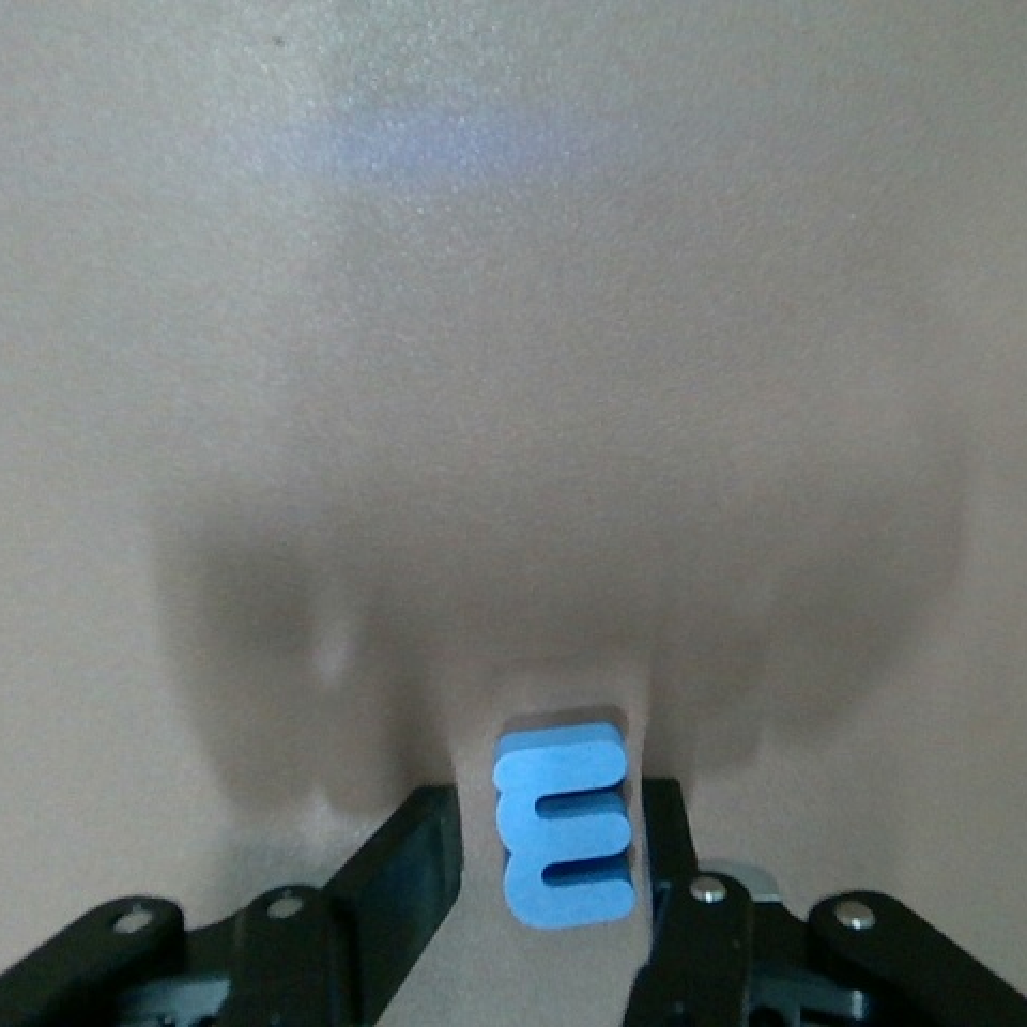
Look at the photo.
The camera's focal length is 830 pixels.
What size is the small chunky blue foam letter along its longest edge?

0.036 meters

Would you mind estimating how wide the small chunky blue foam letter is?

0.023 meters

